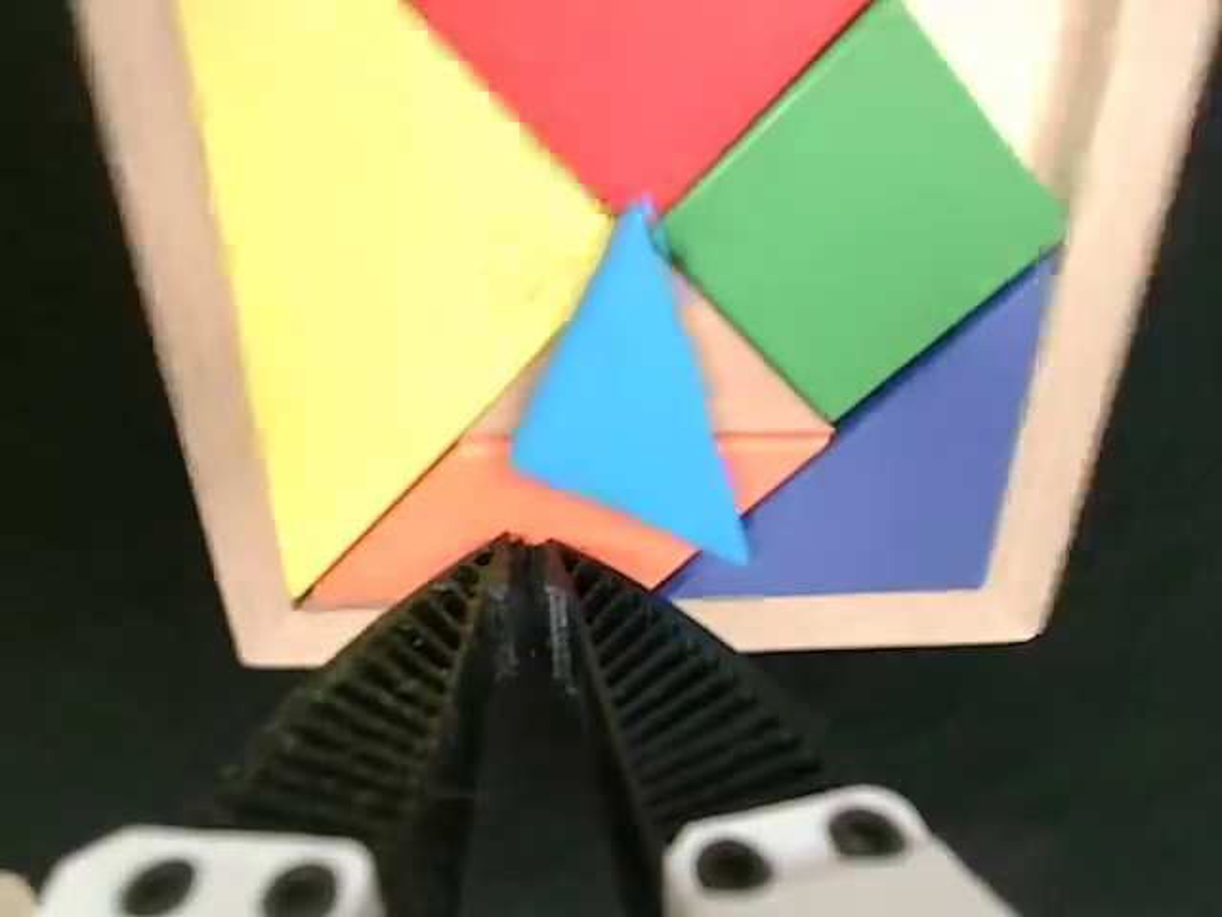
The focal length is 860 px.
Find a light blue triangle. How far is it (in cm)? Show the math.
Pixel: (621, 402)
Endpoints: (512, 430), (704, 380)
Size in the image = sqrt((704 - 512)**2 + (430 - 380)**2) = 198 px
Real size ~ 2.6 cm
Depth = focal length * real size / size in the image = 860 * 2.6 / 198 = 11.3 cm
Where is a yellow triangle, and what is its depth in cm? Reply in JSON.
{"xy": [382, 247], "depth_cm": 10.4}
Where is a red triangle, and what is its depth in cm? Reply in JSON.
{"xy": [629, 77], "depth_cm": 9.6}
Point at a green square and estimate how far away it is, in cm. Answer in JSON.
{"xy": [860, 211], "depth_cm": 10.2}
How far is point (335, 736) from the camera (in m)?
0.089
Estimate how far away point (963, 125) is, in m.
0.098
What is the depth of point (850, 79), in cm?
9.5
